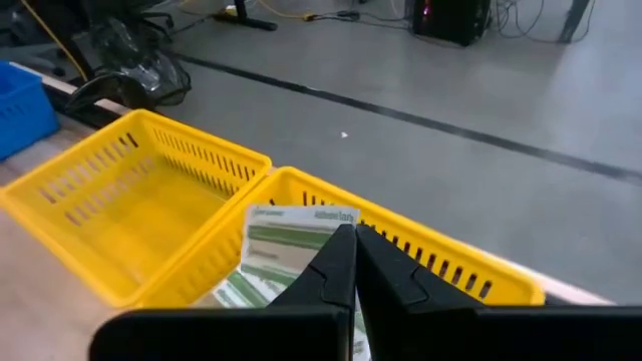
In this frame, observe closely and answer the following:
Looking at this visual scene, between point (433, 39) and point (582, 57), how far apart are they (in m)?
0.893

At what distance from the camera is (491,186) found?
1297 mm

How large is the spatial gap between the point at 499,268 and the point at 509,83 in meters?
1.996

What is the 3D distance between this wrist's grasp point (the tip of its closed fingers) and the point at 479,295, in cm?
8.7

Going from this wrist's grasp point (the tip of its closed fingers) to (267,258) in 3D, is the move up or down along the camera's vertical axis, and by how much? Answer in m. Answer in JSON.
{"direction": "down", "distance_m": 0.021}

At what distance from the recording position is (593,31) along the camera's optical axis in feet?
7.018

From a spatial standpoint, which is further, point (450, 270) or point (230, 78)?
point (230, 78)

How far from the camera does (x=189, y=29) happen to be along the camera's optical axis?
2824mm

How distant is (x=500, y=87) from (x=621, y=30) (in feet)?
3.684

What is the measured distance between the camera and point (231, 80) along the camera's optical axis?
2069mm

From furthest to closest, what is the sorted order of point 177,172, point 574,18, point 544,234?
point 574,18
point 544,234
point 177,172

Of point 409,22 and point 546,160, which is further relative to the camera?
point 409,22

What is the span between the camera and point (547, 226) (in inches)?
45.00

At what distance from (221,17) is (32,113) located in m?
3.013

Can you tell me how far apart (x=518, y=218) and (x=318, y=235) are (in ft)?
4.094

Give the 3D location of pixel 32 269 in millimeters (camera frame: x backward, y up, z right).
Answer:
(-235, -66, -216)

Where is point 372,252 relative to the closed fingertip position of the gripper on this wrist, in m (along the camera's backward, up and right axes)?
(0.027, 0.000, 0.001)

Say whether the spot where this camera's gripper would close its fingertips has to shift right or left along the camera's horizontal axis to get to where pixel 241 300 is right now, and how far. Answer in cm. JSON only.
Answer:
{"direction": "left", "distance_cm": 5.5}

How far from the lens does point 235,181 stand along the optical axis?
0.789 feet

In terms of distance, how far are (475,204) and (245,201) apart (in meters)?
1.221

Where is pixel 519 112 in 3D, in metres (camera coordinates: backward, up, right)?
(-1.621, 0.336, 0.965)

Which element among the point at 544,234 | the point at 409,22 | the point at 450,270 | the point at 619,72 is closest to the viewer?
the point at 450,270

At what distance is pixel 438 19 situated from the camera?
7.068 feet

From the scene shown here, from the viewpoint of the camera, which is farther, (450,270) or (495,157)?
(495,157)

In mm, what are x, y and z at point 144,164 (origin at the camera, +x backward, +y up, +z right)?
(-282, 13, -160)

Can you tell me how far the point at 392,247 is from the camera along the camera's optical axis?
8.5cm

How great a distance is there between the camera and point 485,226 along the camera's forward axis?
3.825 ft
